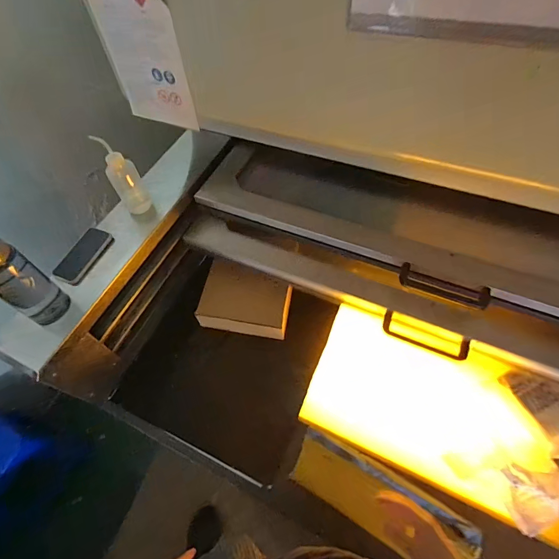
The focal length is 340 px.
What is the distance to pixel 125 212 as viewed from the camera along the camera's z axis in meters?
0.923

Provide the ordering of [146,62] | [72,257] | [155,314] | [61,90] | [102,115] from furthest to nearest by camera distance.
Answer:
[102,115]
[61,90]
[155,314]
[72,257]
[146,62]

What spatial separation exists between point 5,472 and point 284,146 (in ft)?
4.916

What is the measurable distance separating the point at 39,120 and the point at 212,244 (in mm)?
898

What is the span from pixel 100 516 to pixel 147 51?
1.612 meters

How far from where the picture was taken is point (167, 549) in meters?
1.339

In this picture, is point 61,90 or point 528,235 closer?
point 528,235

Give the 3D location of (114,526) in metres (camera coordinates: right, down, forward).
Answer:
(-0.655, 0.974, 1.330)

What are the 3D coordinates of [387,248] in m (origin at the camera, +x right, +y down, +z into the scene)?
(0.354, -0.104, 1.124)

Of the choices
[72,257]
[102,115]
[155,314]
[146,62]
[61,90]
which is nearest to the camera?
[146,62]

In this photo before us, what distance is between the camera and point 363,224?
3.738ft

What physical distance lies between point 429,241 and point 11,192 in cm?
157.2

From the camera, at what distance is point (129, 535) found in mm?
1330

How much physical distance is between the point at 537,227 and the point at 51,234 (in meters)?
1.705

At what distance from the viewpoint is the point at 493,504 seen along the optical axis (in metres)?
0.795

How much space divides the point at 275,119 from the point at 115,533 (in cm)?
160.3

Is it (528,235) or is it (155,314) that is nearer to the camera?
(528,235)

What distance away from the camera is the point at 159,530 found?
1367 mm

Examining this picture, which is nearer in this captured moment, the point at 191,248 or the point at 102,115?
the point at 191,248

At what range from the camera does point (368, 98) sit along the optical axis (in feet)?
2.122

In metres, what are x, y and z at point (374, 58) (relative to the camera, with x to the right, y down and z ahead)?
(0.170, -0.401, 0.604)

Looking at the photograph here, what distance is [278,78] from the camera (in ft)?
2.414

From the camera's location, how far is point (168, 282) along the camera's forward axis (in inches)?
39.80
